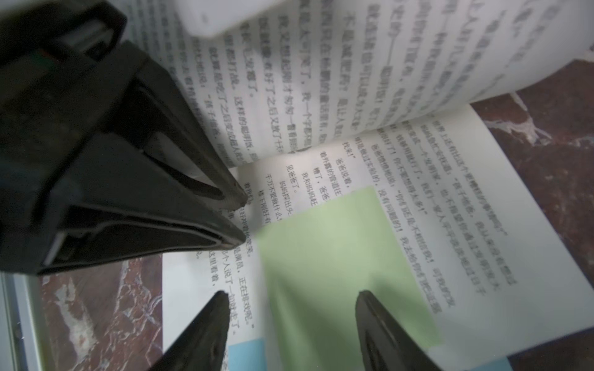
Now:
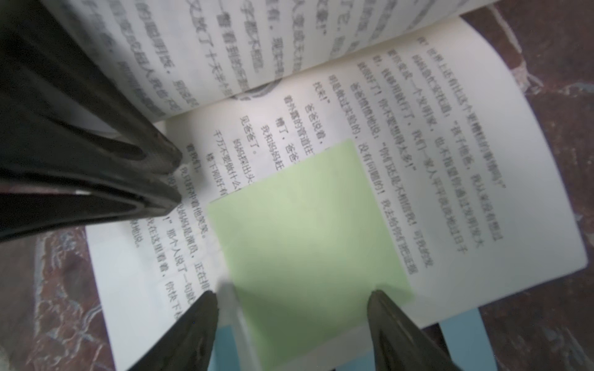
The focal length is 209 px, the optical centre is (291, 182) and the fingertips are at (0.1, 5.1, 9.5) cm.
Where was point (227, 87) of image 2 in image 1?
[281, 146]
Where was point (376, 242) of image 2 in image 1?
[398, 276]
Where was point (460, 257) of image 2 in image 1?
[480, 299]
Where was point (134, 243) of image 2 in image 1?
[195, 254]
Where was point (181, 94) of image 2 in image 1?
[248, 150]
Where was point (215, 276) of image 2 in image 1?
[255, 291]
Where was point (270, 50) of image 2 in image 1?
[318, 121]
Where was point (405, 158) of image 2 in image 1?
[417, 203]
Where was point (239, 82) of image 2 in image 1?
[291, 143]
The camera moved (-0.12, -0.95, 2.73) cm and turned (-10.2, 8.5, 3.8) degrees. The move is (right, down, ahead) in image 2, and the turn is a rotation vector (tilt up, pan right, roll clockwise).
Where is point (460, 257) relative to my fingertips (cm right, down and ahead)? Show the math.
In image 1: (480, 299)
Lens distortion: small
With the camera's turn undone = (480, 299) rotated by (10.2, -8.5, -3.8) degrees = (425, 235)
Disparity in x = 425 - 460 = -35 px
Pixels from centre = 425 - 291 = 134 px
Depth = (focal length * move right - pixels from centre * move ahead) / disparity = (209 * (-0.12) - 134 * 2.73) / (-35) = (-25.08 - 365.82) / (-35) = -390.9 / (-35) = 11.2 cm
Right of the camera ≈ 9.1 cm
Down from the camera ≈ 3.8 cm
Offset = (right, down, depth) - fingertips = (9.1, 3.8, 11.2) - (0.1, 5.1, 9.5) = (9.0, -1.3, 1.7) cm
Is that point where the fingertips would close? no
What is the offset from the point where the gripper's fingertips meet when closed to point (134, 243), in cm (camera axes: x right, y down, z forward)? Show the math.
In image 1: (195, 254)
Lens distortion: small
With the camera's turn undone = (195, 254) rotated by (10.2, -8.5, -3.8) degrees = (164, 226)
Disparity in x = 164 - 134 = 30 px
Pixels from centre = 164 - 291 = -127 px
Depth = (focal length * move right - pixels from centre * move ahead) / disparity = (209 * (-0.12) - (-127) * 2.73) / 30 = (-25.08 - (-346.71)) / 30 = 321.63 / 30 = 10.7 cm
Right of the camera ≈ -8.1 cm
Down from the camera ≈ 2.9 cm
Offset = (right, down, depth) - fingertips = (-8.1, 2.9, 10.7) - (0.1, 5.1, 9.5) = (-8.2, -2.2, 1.2) cm
Is that point where the fingertips would close? no
